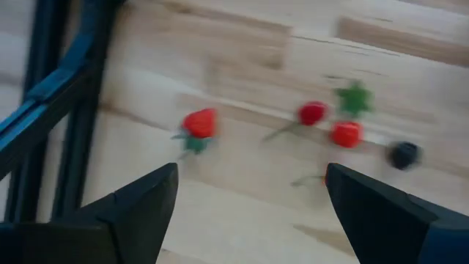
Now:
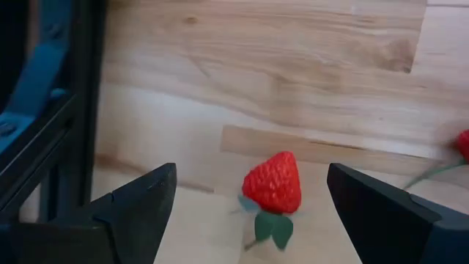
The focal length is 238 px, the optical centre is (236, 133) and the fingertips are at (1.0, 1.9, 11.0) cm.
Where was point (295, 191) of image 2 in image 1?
[211, 127]
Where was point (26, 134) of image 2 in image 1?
[69, 81]
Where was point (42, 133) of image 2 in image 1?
[74, 84]
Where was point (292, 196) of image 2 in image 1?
[209, 130]
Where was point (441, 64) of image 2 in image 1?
[297, 68]
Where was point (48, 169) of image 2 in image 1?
[75, 104]
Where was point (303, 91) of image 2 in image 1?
[224, 76]
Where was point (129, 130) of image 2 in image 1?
[123, 90]
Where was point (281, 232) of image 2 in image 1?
[200, 147]
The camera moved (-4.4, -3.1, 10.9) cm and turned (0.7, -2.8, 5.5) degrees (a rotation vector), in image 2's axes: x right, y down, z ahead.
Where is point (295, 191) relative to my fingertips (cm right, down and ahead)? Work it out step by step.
Same point in image 1: (211, 127)
Lens distortion: small
Corrected for the turn = (211, 127) rotated by (-0.7, 2.8, -5.5) degrees = (222, 132)
Disparity in x = 222 - 295 = -73 px
Pixels from centre = 222 - 236 = -14 px
Depth = (focal length * move right - pixels from centre * move ahead) / disparity = (238 * (-4.4) - (-14) * 10.9) / (-73) = (-1047.2 - (-152.6)) / (-73) = -894.6 / (-73) = 12.3 cm
Right of the camera = (x - centre x) * depth / focal length = (295 - 236) * 12.3 / 238 = 3.0 cm
Down from the camera = (y - centre y) * depth / focal length = (191 - 133) * 12.3 / 238 = 3.0 cm
Offset = (right, down, depth) - fingertips = (3.0, 3.0, 12.3) - (1.0, 1.9, 11.0) = (2.0, 1.1, 1.3) cm
Between the fingers? maybe
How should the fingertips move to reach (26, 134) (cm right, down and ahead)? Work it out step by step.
Same point in image 1: (69, 81)
Lens distortion: small
Corrected for the turn = (69, 81) rotated by (-0.7, 2.8, -5.5) degrees = (82, 101)
Disparity in x = 82 - 26 = 56 px
Pixels from centre = 82 - 236 = -154 px
Depth = (focal length * move right - pixels from centre * move ahead) / disparity = (238 * (-4.4) - (-154) * 10.9) / 56 = (-1047.2 - (-1678.6)) / 56 = 631.4 / 56 = 11.3 cm
Right of the camera = (x - centre x) * depth / focal length = (26 - 236) * 11.3 / 238 = -10.0 cm
Down from the camera = (y - centre y) * depth / focal length = (134 - 133) * 11.3 / 238 = 0.0 cm
Offset = (right, down, depth) - fingertips = (-10.0, 0.0, 11.3) - (1.0, 1.9, 11.0) = (-11.0, -1.9, 0.3) cm
Between the fingers? no
